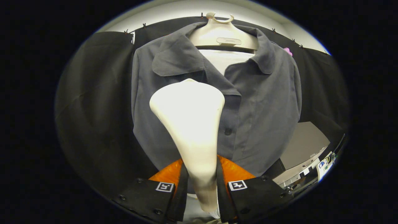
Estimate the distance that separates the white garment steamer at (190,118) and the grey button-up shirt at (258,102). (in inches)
About 6.0 in, straight-line.
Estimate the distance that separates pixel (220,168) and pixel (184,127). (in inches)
About 2.8 in, straight-line.
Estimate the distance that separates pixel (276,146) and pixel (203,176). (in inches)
About 10.1 in, straight-line.
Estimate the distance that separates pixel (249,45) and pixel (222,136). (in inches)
About 9.5 in, straight-line.
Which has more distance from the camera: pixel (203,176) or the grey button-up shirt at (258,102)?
The grey button-up shirt at (258,102), it's more distant.
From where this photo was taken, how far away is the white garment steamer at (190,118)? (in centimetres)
It's about 10.6 cm away.
